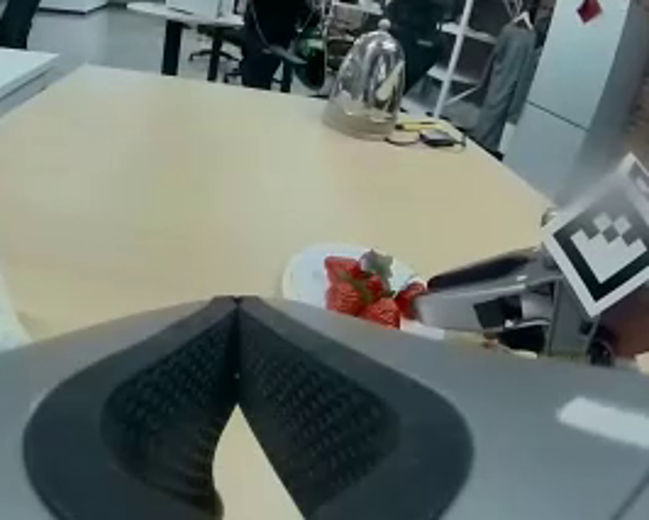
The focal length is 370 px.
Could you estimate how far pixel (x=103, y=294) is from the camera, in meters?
0.278 m.
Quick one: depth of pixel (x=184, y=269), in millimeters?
Looks like 331 mm.
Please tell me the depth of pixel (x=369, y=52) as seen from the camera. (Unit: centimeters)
Approximately 65.0 cm.
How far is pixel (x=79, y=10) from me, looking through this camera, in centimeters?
Roughly 352.3 cm from the viewpoint.
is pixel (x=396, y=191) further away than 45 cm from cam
yes
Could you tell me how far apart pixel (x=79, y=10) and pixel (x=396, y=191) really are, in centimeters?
Just about 556.5 cm.
